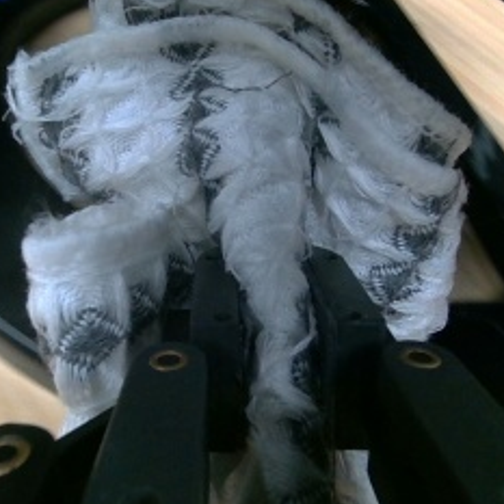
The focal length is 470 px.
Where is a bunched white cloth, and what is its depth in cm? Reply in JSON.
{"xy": [234, 174], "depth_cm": 9.3}
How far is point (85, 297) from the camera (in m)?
0.079
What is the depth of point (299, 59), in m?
0.097
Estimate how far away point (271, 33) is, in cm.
9.6
